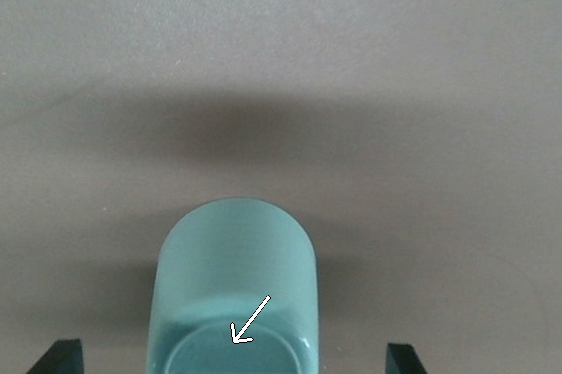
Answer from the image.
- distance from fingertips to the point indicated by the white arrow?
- 0.9 cm
